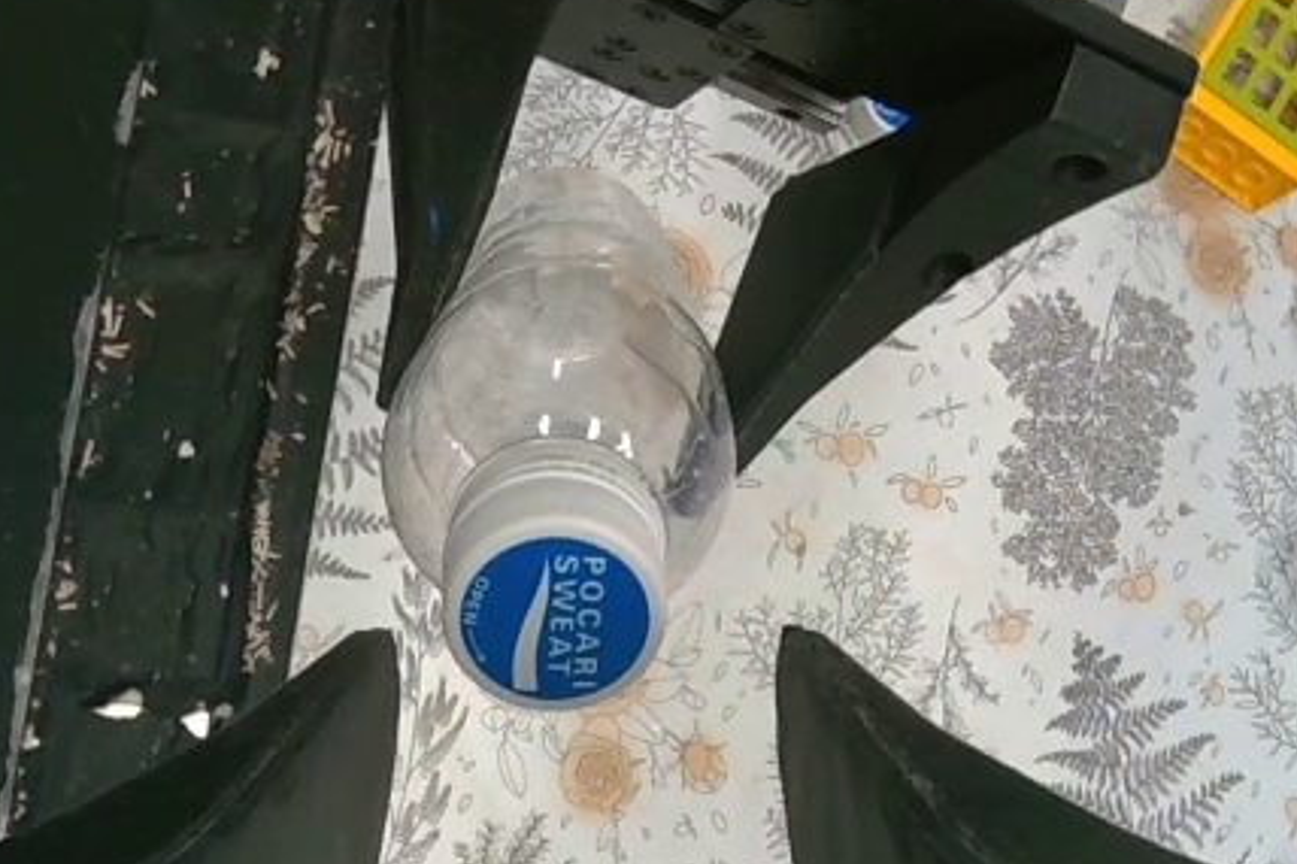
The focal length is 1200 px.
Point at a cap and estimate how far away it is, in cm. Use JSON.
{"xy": [553, 556], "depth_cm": 15.1}
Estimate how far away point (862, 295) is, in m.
0.21
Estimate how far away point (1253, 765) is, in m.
0.47
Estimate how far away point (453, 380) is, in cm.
19.5
